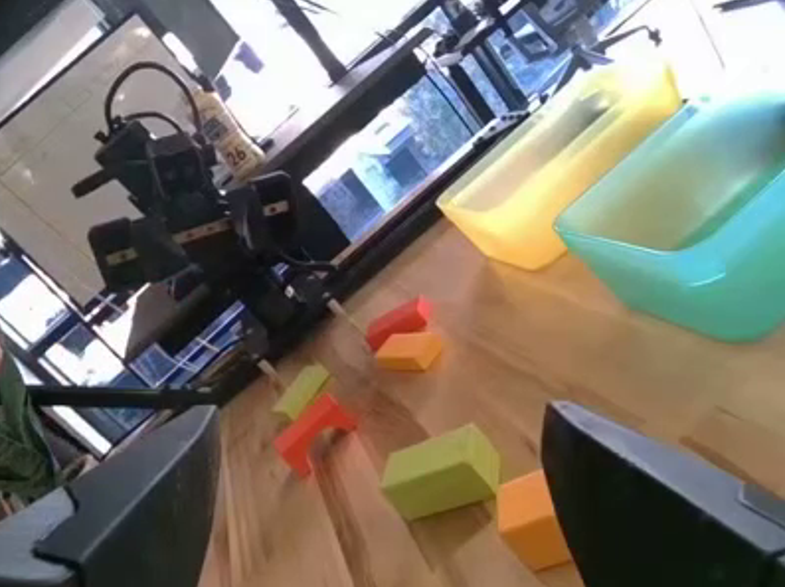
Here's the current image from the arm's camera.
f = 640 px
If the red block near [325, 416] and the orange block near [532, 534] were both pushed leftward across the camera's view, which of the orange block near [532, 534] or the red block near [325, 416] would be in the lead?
The red block.
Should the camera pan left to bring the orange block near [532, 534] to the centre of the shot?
No.
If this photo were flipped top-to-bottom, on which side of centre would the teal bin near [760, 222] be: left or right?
Right.
